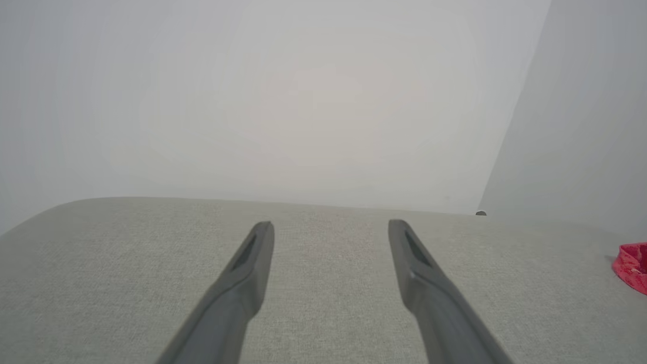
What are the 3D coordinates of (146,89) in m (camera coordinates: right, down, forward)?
(-0.360, -0.189, 0.593)

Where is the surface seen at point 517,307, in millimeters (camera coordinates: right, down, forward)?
(212, 138, 302)

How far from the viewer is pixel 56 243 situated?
1.162 ft

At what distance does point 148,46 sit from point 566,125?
3.396 feet

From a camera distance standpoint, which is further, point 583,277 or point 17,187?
point 17,187

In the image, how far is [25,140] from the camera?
2.007 feet

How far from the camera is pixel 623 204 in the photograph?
2.886 ft

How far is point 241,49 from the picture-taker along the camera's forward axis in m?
0.578

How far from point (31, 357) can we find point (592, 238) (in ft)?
2.565

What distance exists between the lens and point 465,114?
673 millimetres

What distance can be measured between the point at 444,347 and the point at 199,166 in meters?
0.684

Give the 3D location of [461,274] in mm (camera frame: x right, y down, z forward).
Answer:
(169, 113, 345)

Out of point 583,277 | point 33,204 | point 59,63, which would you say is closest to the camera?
point 583,277

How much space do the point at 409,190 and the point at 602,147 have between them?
0.613 metres

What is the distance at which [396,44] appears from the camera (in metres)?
0.600

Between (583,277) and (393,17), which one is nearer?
(583,277)

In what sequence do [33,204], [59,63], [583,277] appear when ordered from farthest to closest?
[33,204], [59,63], [583,277]

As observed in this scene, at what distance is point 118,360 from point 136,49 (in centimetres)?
56.0

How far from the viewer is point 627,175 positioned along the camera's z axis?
0.836 meters

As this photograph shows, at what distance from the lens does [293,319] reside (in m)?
0.270

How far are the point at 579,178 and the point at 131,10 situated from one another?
47.80 inches

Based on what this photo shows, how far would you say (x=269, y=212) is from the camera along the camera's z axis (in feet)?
1.515
